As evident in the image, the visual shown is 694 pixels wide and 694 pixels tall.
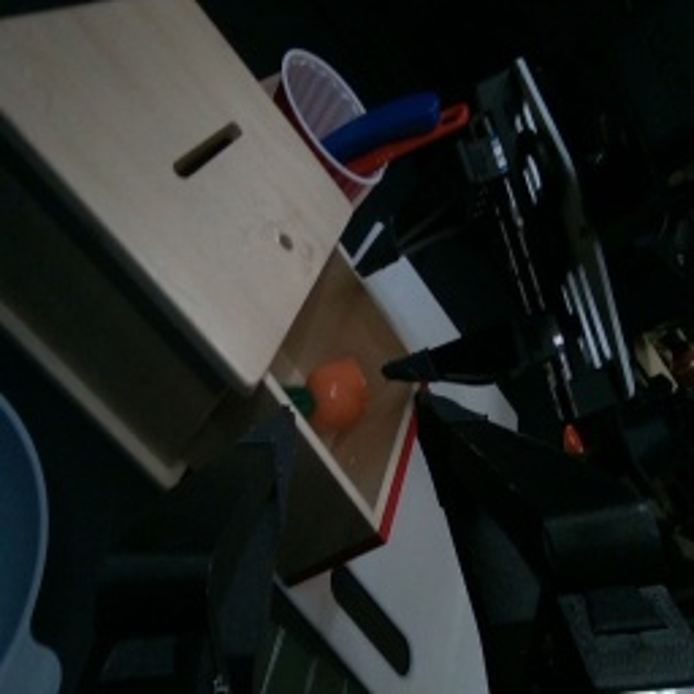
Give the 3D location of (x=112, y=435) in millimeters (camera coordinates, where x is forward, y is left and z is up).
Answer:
(234, 131, -35)

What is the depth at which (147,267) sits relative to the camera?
168 millimetres

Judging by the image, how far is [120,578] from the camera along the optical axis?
0.070 m

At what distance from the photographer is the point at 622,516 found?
0.072 m

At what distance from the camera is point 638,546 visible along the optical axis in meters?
0.071

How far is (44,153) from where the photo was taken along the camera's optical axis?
0.158 meters

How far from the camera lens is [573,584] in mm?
71

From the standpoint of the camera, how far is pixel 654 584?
71 millimetres

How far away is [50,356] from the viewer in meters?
0.226
